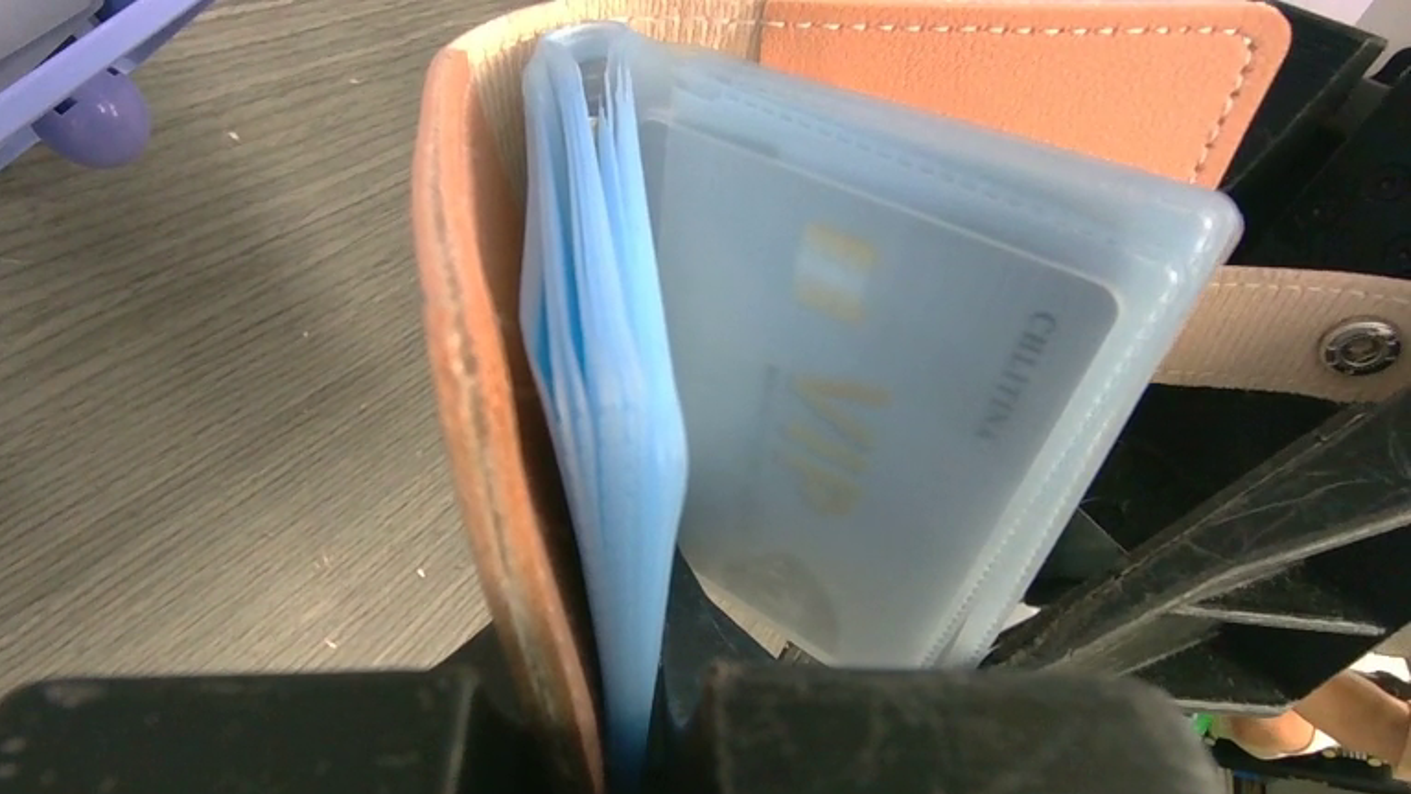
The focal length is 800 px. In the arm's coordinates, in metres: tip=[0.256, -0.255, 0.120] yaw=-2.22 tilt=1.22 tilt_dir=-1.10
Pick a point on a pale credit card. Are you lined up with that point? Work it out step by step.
Pale credit card: pixel (881, 408)
Spot straight below the gripper: (317, 545)
Offset right in the image ≈ -0.022 m (measured parallel to the ground, though from here the point appears right of the landing spot)
Offset up in the image ≈ 0.014 m
Image right, in the arm's axes = (cos(yaw), sin(yaw)) = (cos(-2.22), sin(-2.22)) = (-0.605, -0.797)
Image up, in the arm's axes = (-sin(yaw), cos(yaw)) = (0.797, -0.605)
Move = offset right × image right + offset up × image up = -0.022 × (-0.605, -0.797) + 0.014 × (0.797, -0.605) = (0.024, 0.009) m
Target = tip + move = (0.256, -0.255) + (0.024, 0.009) = (0.280, -0.246) m
Distance to move = √(0.024² + 0.009²) = 0.026 m
Lined up (within 0.02 m)? 0.026 ≥ 0.02, so no
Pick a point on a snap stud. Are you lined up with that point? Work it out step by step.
Snap stud: pixel (1362, 343)
Spot straight below the gripper: (317, 545)
Offset right in the image ≈ 0.052 m
Offset up in the image ≈ 0.029 m
Image right, in the arm's axes = (cos(yaw), sin(yaw)) = (cos(-2.22), sin(-2.22)) = (-0.605, -0.797)
Image up, in the arm's axes = (-sin(yaw), cos(yaw)) = (0.797, -0.605)
Move = offset right × image right + offset up × image up = 0.052 × (-0.605, -0.797) + 0.029 × (0.797, -0.605) = (-0.008, -0.059) m
Target = tip + move = (0.256, -0.255) + (-0.008, -0.059) = (0.248, -0.314) m
Distance to move = √((-0.008)² + (-0.059)²) = 0.060 m
Lined up (within 0.02 m)? 0.060 ≥ 0.02, so no
